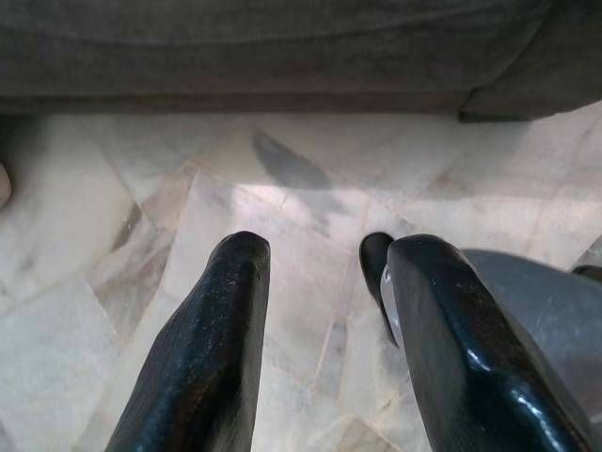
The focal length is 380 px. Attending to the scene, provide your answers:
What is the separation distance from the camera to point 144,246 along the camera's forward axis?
701 mm

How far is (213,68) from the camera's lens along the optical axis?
39.0 cm

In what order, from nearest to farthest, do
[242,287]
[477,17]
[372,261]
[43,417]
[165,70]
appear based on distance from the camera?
1. [242,287]
2. [477,17]
3. [165,70]
4. [372,261]
5. [43,417]

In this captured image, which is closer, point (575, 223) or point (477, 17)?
point (477, 17)

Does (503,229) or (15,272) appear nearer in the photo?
(503,229)

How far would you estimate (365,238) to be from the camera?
64.0 centimetres

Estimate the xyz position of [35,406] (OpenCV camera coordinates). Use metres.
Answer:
(-0.501, 0.338, 0.704)

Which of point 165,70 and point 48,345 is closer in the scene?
point 165,70

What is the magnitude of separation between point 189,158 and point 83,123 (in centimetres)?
28.1

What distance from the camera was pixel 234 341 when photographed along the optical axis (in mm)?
59

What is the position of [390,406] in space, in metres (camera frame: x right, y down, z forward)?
(0.141, 0.292, 0.608)

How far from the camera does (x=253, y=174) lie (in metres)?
0.690

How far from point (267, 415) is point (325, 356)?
0.140 m

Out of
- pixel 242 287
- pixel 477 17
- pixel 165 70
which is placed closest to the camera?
pixel 242 287

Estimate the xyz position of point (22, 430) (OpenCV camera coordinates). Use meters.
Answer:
(-0.524, 0.383, 0.704)

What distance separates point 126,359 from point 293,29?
63.0 cm

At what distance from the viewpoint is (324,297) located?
2.112ft

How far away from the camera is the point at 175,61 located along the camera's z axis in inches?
14.90

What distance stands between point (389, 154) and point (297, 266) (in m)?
0.253

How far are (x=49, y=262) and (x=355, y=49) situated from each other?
2.309ft

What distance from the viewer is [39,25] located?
1.127 feet

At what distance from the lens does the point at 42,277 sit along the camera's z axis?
0.728 m

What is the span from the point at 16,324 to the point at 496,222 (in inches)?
35.42
